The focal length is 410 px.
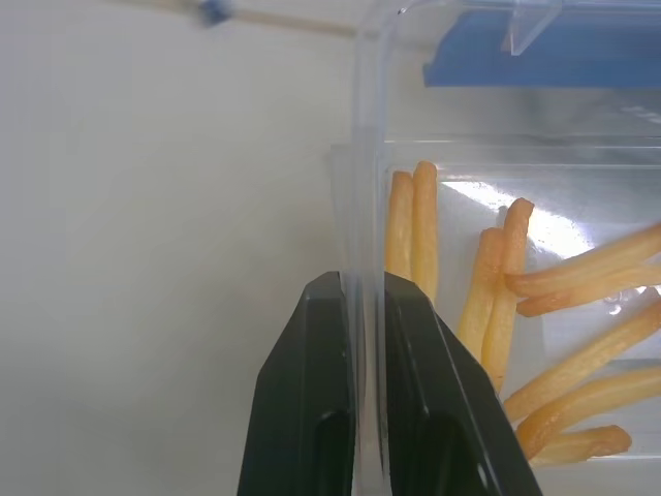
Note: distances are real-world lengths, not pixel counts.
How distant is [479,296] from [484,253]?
0.014m

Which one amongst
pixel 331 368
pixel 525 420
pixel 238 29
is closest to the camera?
pixel 331 368

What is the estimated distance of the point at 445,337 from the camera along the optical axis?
7.0cm

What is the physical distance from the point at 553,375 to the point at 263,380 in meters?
0.099

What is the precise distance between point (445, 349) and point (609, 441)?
0.094 m

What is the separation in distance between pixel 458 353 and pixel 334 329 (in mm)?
21

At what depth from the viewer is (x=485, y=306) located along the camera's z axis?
126 millimetres

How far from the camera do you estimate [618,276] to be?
0.128m

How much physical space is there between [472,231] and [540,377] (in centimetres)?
4.9

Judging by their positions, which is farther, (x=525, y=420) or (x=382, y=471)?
(x=525, y=420)

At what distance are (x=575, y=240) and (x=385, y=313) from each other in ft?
0.301

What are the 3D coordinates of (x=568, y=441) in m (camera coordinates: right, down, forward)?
(0.071, 0.057, 0.119)

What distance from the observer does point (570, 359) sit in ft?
0.409

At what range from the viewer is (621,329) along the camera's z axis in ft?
0.416

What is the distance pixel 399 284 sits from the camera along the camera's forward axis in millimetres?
82

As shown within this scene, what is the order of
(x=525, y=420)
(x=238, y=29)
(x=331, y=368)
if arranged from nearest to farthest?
(x=331, y=368) → (x=525, y=420) → (x=238, y=29)

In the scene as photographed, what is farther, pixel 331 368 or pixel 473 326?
pixel 473 326

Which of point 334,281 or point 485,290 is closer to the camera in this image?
point 334,281

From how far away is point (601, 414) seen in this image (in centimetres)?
12.6

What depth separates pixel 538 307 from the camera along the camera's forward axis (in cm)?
12.6

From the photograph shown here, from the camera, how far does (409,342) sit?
68 millimetres

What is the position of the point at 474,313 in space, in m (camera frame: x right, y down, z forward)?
(0.044, 0.020, 0.125)

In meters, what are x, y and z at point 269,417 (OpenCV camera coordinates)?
(-0.009, 0.025, 0.060)
